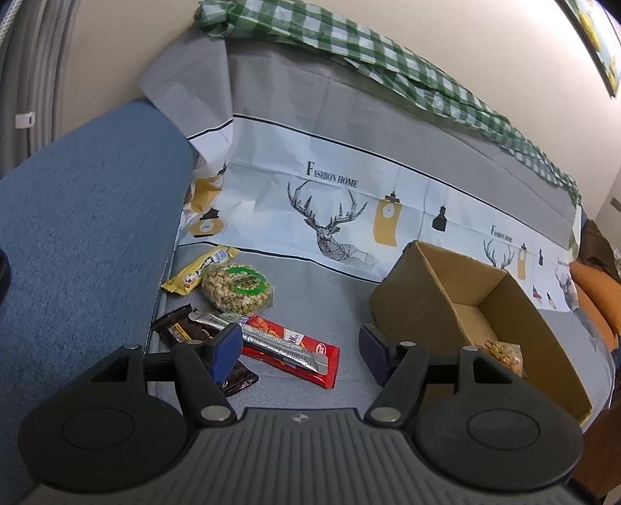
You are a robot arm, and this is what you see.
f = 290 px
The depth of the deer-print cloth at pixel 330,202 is 59.9 cm.
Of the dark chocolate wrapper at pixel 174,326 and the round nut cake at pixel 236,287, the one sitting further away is the round nut cake.
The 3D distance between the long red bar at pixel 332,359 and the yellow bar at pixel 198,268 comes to 19.9 cm.
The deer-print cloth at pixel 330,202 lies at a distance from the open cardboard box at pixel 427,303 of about 33.1 cm.
